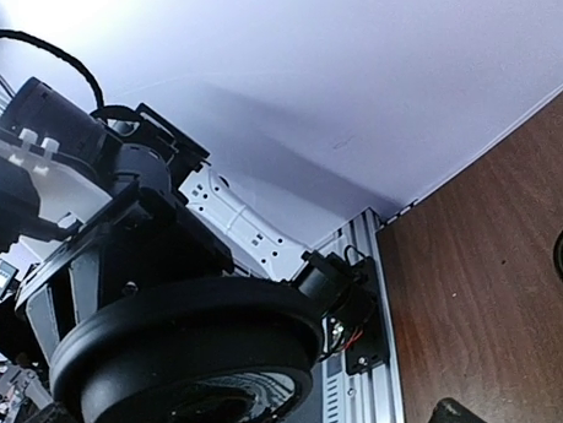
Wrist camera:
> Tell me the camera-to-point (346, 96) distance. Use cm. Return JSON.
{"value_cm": 62.2}
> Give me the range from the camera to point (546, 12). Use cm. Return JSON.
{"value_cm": 50.2}
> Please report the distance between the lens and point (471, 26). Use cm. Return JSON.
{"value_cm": 53.0}
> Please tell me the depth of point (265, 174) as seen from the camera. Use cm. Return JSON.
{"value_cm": 75.3}
